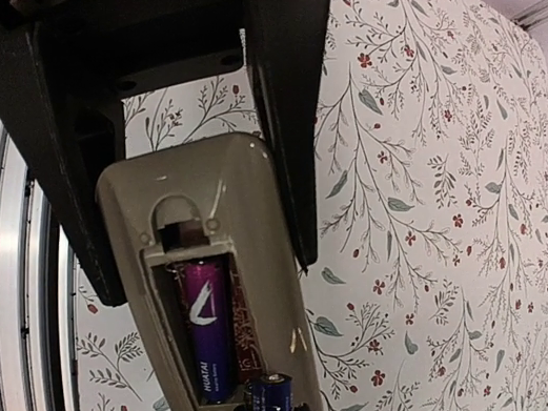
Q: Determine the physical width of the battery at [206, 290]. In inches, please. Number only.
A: 0.4
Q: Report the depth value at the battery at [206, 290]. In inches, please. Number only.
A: 3.4
